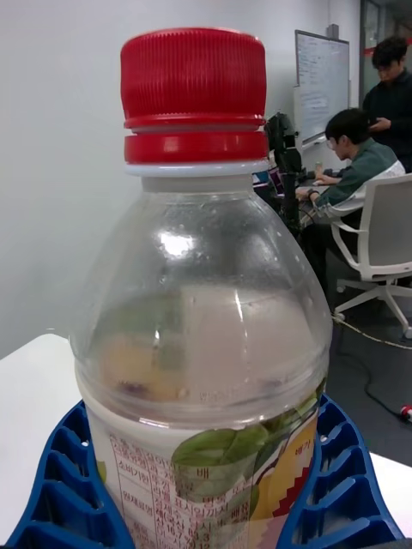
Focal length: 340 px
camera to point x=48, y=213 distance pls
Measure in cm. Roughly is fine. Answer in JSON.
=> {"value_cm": 152}
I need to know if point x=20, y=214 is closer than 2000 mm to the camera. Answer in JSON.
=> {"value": true}
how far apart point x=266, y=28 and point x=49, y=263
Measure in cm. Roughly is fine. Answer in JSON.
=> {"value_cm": 285}
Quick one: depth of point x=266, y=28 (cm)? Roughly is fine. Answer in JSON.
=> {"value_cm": 294}
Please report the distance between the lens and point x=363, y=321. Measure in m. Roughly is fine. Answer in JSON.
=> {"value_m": 2.12}
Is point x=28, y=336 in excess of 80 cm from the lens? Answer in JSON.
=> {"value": true}
